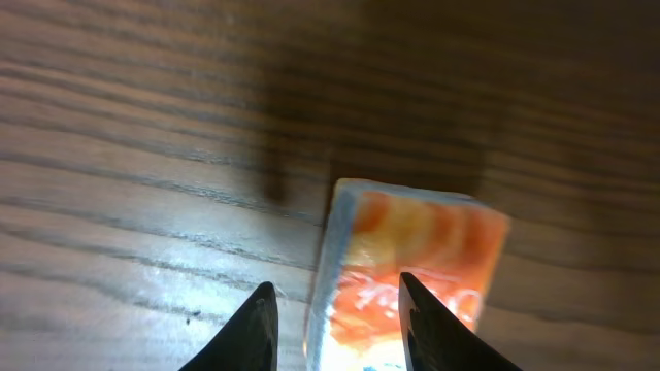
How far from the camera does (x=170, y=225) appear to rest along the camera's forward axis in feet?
0.385

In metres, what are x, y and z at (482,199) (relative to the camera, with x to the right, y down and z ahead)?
(0.061, 0.006, 0.131)

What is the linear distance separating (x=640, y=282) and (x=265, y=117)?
180 mm

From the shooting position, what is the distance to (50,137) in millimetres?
106

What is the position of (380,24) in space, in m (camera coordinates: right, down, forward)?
(0.018, -0.054, 0.112)

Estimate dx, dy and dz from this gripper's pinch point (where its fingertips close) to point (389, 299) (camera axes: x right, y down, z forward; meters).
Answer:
(0.020, 0.002, 0.012)

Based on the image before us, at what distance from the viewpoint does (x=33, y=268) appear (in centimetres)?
11.5

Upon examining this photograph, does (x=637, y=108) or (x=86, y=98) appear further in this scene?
(x=637, y=108)

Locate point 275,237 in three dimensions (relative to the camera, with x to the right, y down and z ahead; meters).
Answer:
(-0.019, 0.020, 0.123)

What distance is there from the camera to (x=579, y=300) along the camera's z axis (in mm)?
148

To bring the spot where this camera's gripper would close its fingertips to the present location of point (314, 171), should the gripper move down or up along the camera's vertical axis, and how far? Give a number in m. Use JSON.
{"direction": "up", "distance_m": 0.039}

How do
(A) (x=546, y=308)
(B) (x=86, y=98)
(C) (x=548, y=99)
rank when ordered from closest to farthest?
1. (B) (x=86, y=98)
2. (C) (x=548, y=99)
3. (A) (x=546, y=308)

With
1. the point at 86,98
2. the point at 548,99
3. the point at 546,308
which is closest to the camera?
the point at 86,98

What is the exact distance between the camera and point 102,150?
10.9 centimetres

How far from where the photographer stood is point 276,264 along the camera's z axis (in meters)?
0.126

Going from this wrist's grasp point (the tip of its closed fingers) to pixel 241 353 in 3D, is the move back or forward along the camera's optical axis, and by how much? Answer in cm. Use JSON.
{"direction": "back", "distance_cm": 3.3}

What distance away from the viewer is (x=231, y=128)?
0.113m

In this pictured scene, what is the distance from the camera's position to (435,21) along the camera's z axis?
11.4 cm

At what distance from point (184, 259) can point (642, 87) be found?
0.613 ft

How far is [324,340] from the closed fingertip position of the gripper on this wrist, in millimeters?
21

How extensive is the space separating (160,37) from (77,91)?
0.102 feet

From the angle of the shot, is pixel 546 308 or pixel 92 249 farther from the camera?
pixel 546 308

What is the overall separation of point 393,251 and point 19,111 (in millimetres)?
125

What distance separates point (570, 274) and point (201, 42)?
173 mm

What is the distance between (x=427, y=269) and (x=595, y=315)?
0.106m

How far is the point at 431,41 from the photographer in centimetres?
11.5
